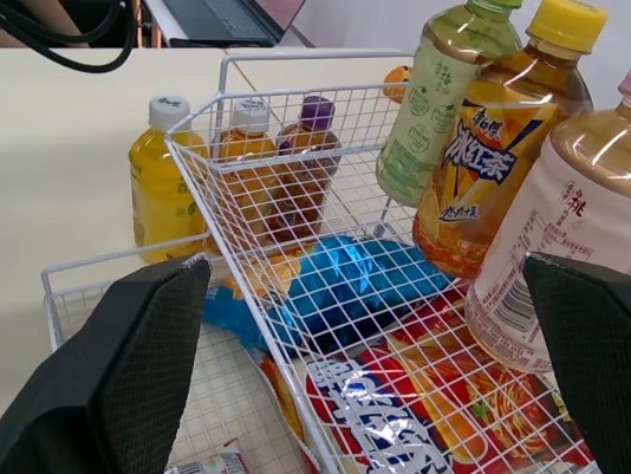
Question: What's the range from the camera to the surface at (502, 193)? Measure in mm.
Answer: Estimated at 236 mm.

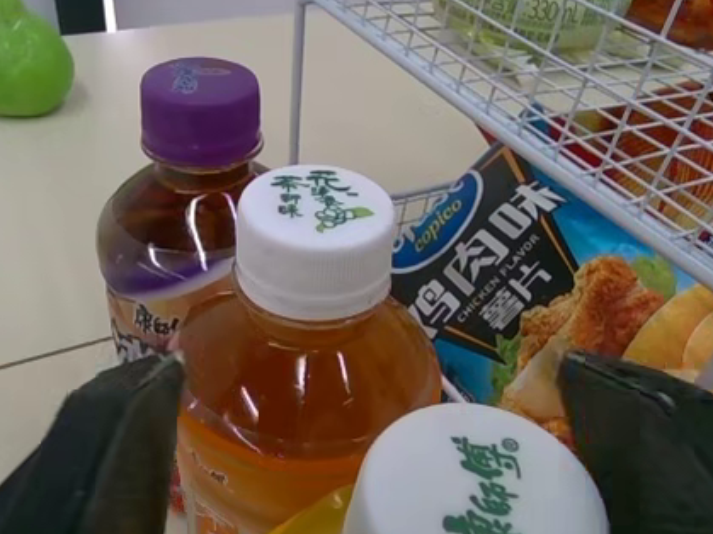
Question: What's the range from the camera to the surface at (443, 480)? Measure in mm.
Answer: Estimated at 76 mm.

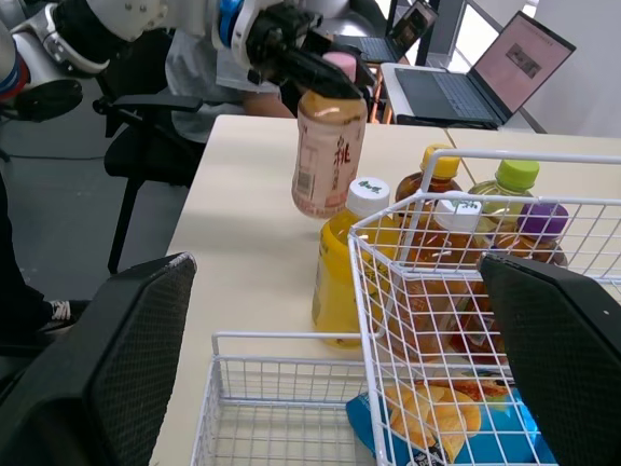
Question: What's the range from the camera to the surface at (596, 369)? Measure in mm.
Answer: Estimated at 64 mm.

